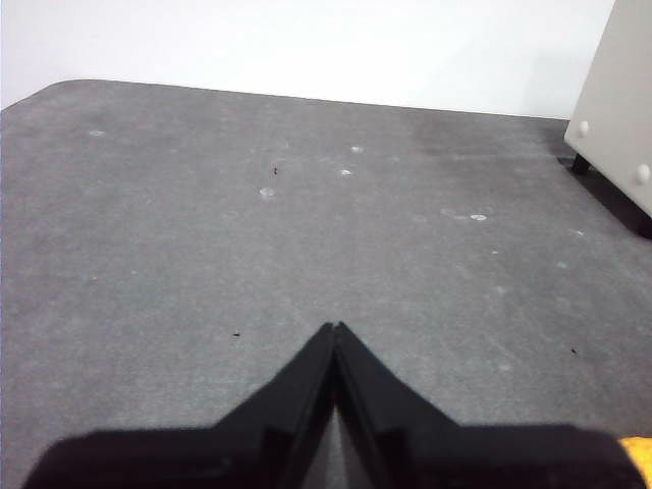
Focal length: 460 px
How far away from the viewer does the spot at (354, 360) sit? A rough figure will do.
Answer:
Roughly 10 cm.
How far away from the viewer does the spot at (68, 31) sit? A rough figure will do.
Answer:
Roughly 66 cm.
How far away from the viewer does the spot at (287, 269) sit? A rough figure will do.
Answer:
Roughly 35 cm.
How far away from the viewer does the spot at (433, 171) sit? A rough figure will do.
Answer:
Roughly 53 cm.
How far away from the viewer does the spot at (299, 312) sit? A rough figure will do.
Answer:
Roughly 31 cm.
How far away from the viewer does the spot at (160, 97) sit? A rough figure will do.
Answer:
Roughly 66 cm.
